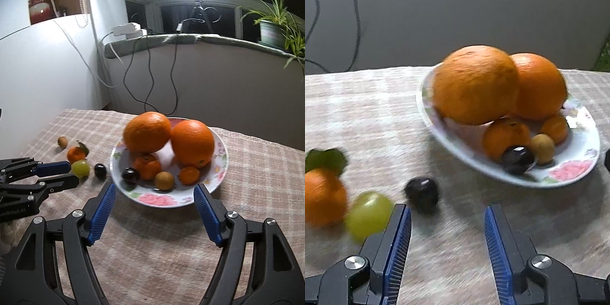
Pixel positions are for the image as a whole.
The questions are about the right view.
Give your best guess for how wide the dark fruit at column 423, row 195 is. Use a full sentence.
Width-wise, the dark fruit at column 423, row 195 comes in at 2.3 cm.

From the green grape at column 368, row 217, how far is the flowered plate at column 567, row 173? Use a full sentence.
Taking depth into account, the green grape at column 368, row 217 and the flowered plate at column 567, row 173 are 14.9 cm apart.

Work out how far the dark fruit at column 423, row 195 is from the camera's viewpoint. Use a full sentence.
Seen from the camera, the dark fruit at column 423, row 195 lies at a depth of 17.6 cm.

